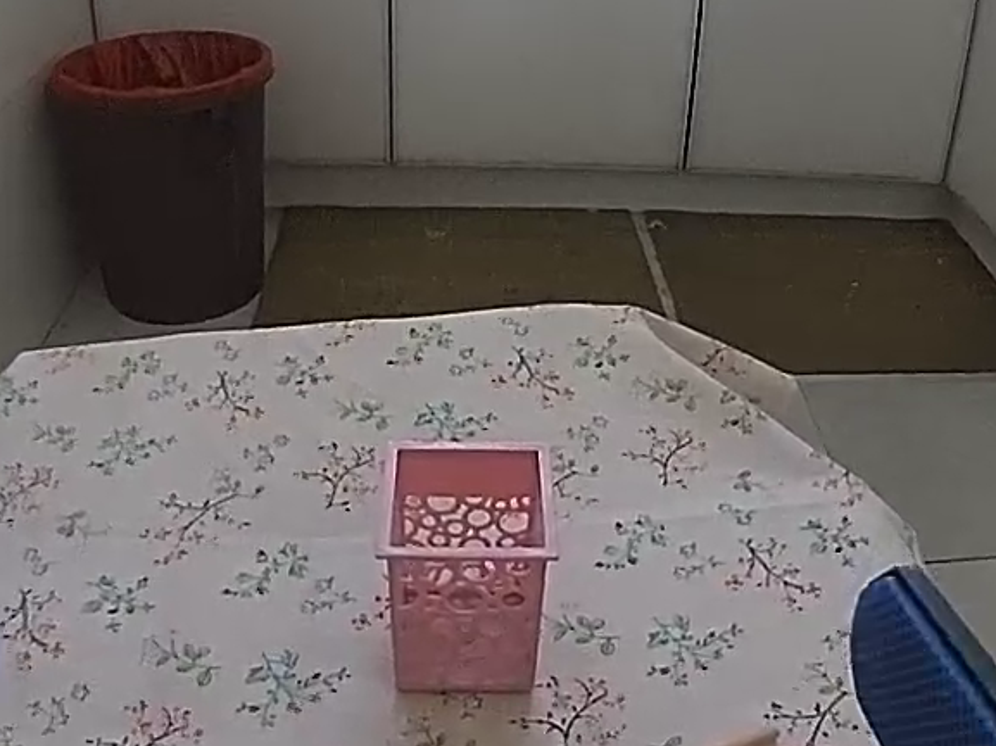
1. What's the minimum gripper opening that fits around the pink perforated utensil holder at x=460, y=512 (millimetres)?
Somewhere near 68 mm.
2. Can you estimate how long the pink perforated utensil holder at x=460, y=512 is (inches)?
Roughly 4.7 in at its longest.
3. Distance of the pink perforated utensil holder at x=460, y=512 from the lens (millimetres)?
About 510 mm.
